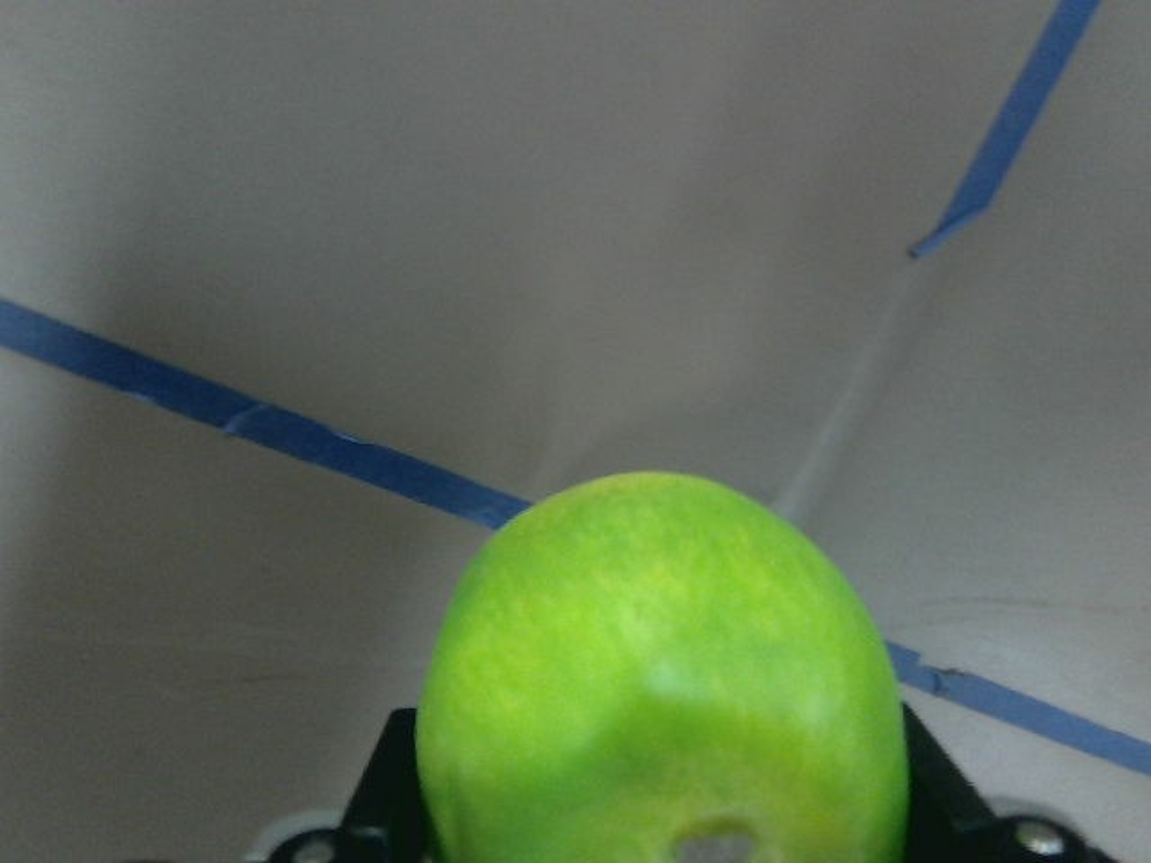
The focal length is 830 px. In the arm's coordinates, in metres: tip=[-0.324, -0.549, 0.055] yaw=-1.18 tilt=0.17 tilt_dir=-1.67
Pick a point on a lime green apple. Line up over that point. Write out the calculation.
Lime green apple: at (660, 675)
Going straight down, the gripper lands at: (645, 733)
Error right in the image ≈ -0.004 m
Error up in the image ≈ 0.027 m
Image right, in the arm's axes = (cos(yaw), sin(yaw)) = (cos(-1.18), sin(-1.18)) = (0.381, -0.925)
Image up, in the arm's axes = (-sin(yaw), cos(yaw)) = (0.925, 0.381)
Move = error right × image right + error up × image up = -0.004 × (0.381, -0.925) + 0.027 × (0.925, 0.381) = (0.023, 0.014) m
New position = tip + move = (-0.324, -0.549) + (0.023, 0.014) = (-0.301, -0.535) m
Distance to move = √(0.023² + 0.014²) = 0.027 m
Lined up already (within 0.02 m)? 0.027 ≥ 0.02, so no
